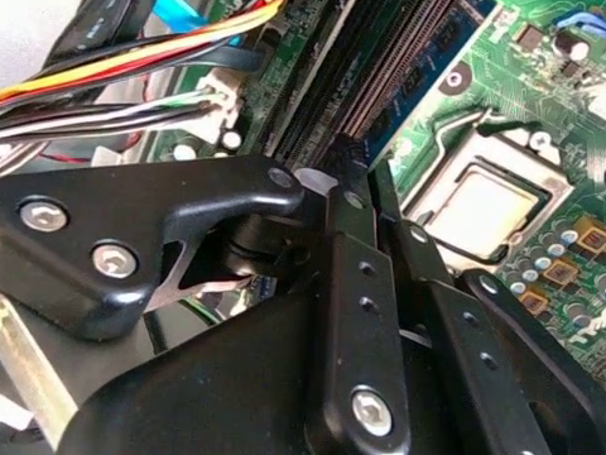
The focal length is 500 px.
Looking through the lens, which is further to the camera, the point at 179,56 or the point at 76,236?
the point at 179,56

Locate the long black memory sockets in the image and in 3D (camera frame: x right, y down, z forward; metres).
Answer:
(386,46), at (0.026, -0.056, 0.151)

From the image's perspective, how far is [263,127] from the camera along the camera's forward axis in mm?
170

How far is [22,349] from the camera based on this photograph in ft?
0.23

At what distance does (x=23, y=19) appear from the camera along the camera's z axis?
0.581 ft

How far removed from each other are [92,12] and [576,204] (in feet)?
0.57

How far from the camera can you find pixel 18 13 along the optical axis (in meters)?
0.18

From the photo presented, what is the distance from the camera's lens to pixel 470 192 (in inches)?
7.11

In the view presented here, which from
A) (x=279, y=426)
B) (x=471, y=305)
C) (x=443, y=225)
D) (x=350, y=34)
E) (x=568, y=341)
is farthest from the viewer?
(x=568, y=341)

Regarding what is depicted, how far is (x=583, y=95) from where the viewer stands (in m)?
0.16

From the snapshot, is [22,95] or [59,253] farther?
[22,95]

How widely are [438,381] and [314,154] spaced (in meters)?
0.10

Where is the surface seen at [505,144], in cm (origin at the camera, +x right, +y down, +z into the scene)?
(7.0, -2.9, 17.1)

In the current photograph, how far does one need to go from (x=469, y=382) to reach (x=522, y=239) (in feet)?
0.41

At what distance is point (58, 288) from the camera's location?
0.07 m

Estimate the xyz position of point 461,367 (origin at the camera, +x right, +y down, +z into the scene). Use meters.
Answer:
(0.027, 0.023, 0.084)

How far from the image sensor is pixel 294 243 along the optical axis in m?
0.12

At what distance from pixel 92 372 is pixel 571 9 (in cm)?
16.1
